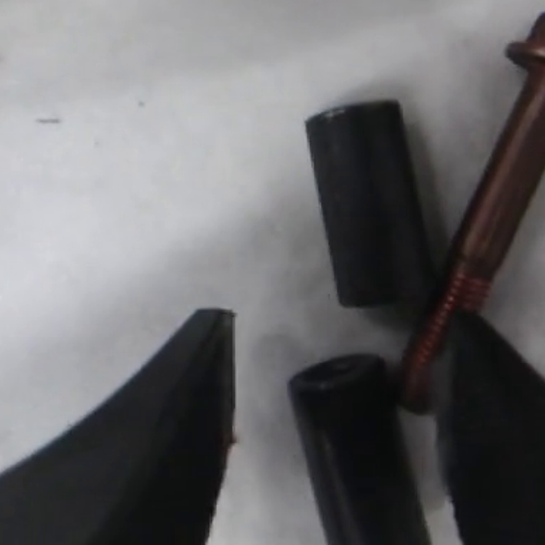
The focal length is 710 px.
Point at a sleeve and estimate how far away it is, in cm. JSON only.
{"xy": [353, 446], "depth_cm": 11.9}
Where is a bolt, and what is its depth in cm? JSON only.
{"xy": [511, 187], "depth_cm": 12.4}
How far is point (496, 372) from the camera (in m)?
0.09
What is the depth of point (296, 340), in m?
0.14
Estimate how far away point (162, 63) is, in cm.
13.8
